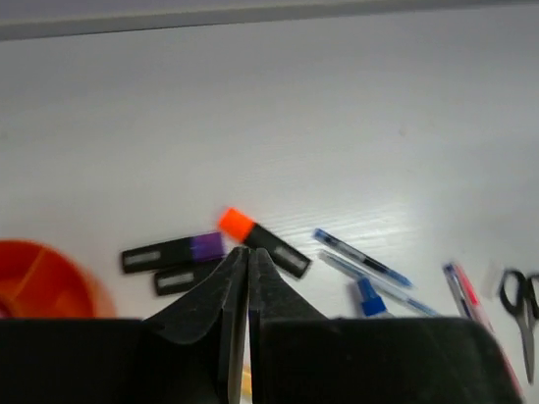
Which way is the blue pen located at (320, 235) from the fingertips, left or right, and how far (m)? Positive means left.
-0.069
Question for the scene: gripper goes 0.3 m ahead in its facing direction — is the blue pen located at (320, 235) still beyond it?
Nope.
